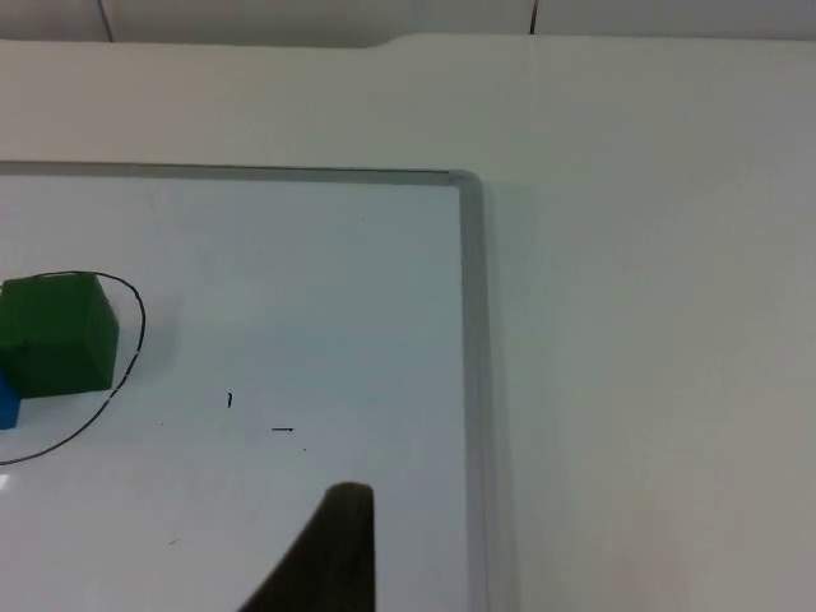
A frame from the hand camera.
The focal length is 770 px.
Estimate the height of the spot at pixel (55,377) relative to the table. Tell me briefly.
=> Its height is 2.1 centimetres.
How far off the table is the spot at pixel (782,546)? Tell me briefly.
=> It's 0.0 centimetres up.
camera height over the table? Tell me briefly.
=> It's 36.8 centimetres up.
